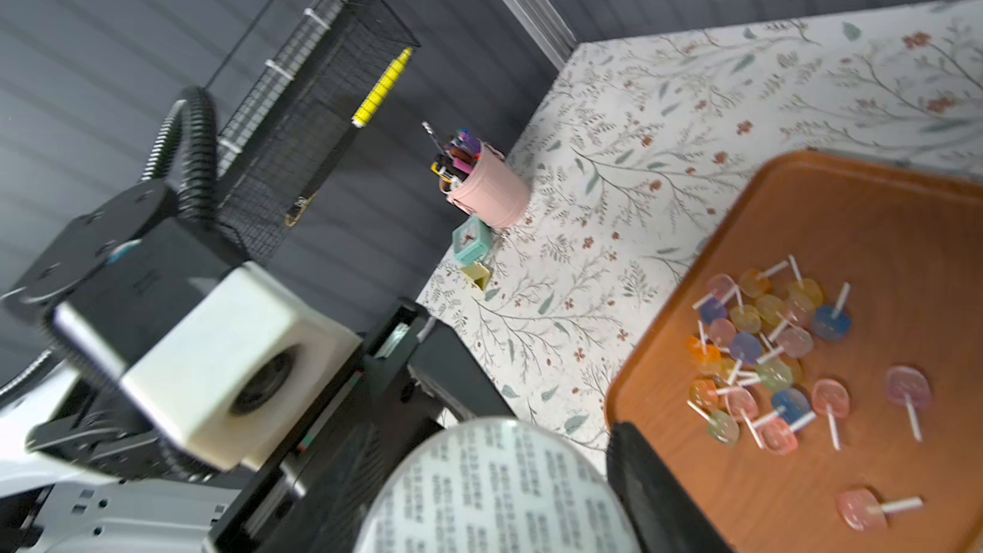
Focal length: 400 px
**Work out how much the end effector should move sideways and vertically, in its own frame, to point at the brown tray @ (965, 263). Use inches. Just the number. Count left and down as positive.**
-12.1, 2.3

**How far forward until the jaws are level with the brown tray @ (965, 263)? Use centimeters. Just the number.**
16.8

